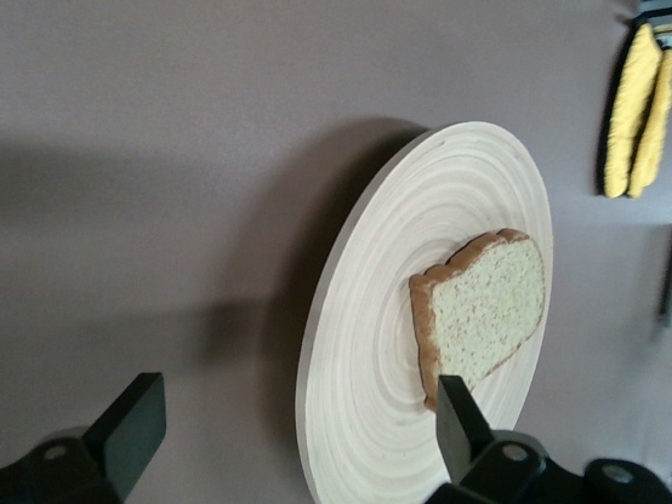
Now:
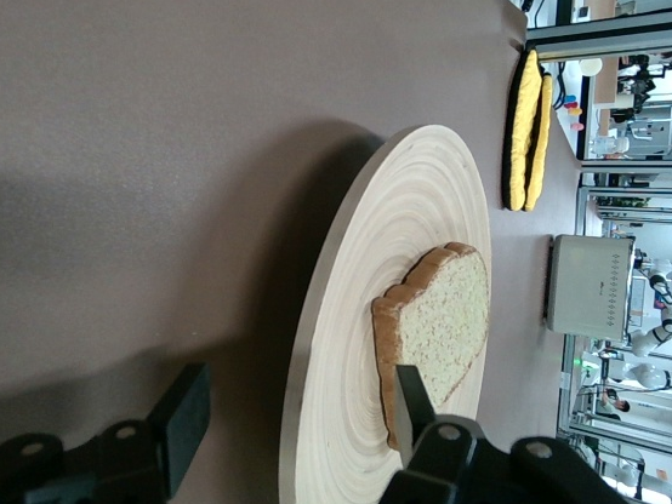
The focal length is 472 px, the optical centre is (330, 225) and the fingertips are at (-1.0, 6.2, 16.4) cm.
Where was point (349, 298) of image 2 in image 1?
[382, 272]
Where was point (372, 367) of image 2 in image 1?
[410, 336]
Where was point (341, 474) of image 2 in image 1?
[369, 418]
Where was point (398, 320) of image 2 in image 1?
[431, 295]
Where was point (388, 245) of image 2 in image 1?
[429, 228]
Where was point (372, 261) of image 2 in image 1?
[410, 242]
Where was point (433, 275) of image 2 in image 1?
[475, 258]
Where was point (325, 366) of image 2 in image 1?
[354, 326]
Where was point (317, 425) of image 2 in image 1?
[342, 372]
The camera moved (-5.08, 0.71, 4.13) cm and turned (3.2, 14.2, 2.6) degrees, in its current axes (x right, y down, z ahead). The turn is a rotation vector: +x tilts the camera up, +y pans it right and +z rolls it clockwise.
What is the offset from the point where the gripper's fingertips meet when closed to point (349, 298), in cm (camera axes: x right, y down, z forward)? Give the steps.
Match in image 1: (382, 272)
Lens distortion: small
Corrected for the turn = (382, 272) rotated by (-3.2, -14.2, -2.6) degrees = (267, 299)
Parallax in x = 267 - 349 = -82 px
Pixels from centre = 267 - 330 = -63 px
Depth = (focal length * move right - pixels from centre * move ahead) / parallax = (472 * (-5.08) - (-63) * 4.13) / (-82) = (-2397.76 - (-260.19)) / (-82) = -2137.57 / (-82) = 26.1 cm
Right of the camera = (x - centre x) * depth / focal length = (349 - 330) * 26.1 / 472 = 1.1 cm
Down from the camera = (y - centre y) * depth / focal length = (298 - 225) * 26.1 / 472 = 4.0 cm
From the fingertips = (right, down, depth) - fingertips = (1.1, 4.0, 26.1) - (-1.0, 6.2, 16.4) = (2.1, -2.2, 9.7) cm
Between the fingers? no
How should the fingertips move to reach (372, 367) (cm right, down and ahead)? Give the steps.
Match in image 1: (410, 336)
Lens distortion: small
Corrected for the turn = (410, 336) rotated by (-3.2, -14.2, -2.6) degrees = (298, 362)
Parallax in x = 298 - 372 = -74 px
Pixels from centre = 298 - 330 = -32 px
Depth = (focal length * move right - pixels from centre * move ahead) / parallax = (472 * (-5.08) - (-32) * 4.13) / (-74) = (-2397.76 - (-132.16)) / (-74) = -2265.6 / (-74) = 30.6 cm
Right of the camera = (x - centre x) * depth / focal length = (372 - 330) * 30.6 / 472 = 2.7 cm
Down from the camera = (y - centre y) * depth / focal length = (367 - 225) * 30.6 / 472 = 9.2 cm
From the fingertips = (right, down, depth) - fingertips = (2.7, 9.2, 30.6) - (-1.0, 6.2, 16.4) = (3.7, 3.0, 14.2) cm
Between the fingers? no
